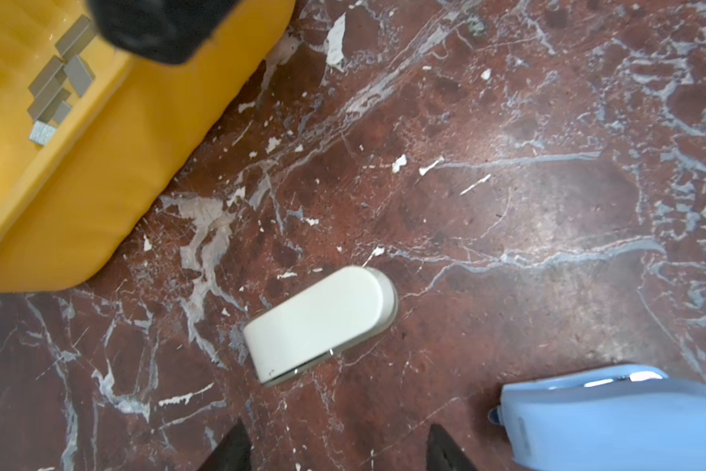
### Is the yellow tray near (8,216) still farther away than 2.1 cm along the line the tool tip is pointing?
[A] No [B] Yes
B

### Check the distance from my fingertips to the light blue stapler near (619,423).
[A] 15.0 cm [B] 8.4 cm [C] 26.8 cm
B

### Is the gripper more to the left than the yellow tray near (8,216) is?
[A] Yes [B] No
B

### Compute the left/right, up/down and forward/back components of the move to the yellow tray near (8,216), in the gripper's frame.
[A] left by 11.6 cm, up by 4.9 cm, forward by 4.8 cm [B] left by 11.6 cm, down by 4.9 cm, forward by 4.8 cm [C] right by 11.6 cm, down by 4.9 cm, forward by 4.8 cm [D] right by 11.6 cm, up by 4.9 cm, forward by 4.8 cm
A

